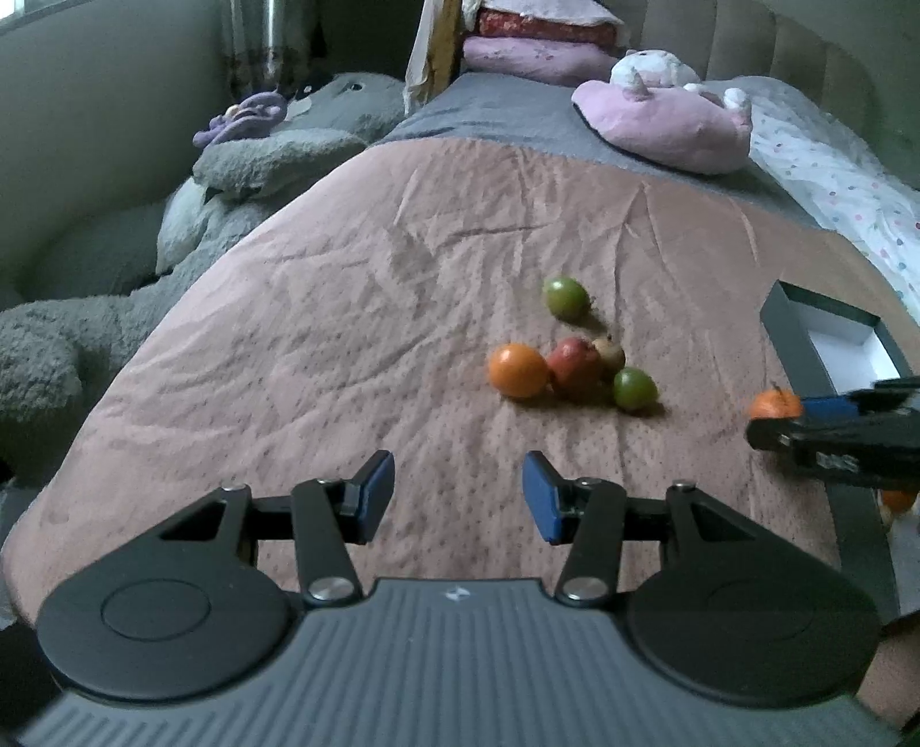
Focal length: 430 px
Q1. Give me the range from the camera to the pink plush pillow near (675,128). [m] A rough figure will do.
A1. 0.53 meters

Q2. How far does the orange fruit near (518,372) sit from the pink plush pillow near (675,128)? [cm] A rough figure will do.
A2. 55 centimeters

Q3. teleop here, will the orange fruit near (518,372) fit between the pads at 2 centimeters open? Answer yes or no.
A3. No

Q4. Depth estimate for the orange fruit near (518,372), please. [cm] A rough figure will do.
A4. 25 centimeters

